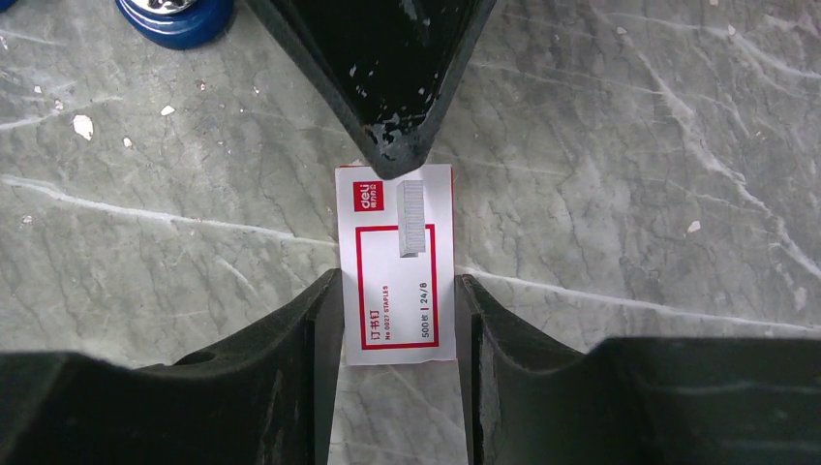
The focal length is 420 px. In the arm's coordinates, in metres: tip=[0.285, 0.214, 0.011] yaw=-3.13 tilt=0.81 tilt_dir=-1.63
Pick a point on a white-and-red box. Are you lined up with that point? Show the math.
White-and-red box: pixel (397, 290)
Where the gripper would land if lowered vertically: (401, 283)
Gap right in the image ≈ -0.001 m
Gap up in the image ≈ -0.001 m
Image right, in the arm's axes = (cos(yaw), sin(yaw)) = (cos(-3.13), sin(-3.13)) = (-1.000, -0.012)
Image up, in the arm's axes = (-sin(yaw), cos(yaw)) = (0.012, -1.000)
Move = gap right * image right + gap up * image up = -0.001 * (-1.000, -0.012) + (-0.001) * (0.012, -1.000) = (0.001, 0.001) m
New position = tip + move = (0.285, 0.214) + (0.001, 0.001) = (0.286, 0.215) m
Length of the move = sqrt(0.001^2 + 0.001^2) = 0.001 m
Lined up (within 0.02 m)? 0.001 < 0.02, so yes
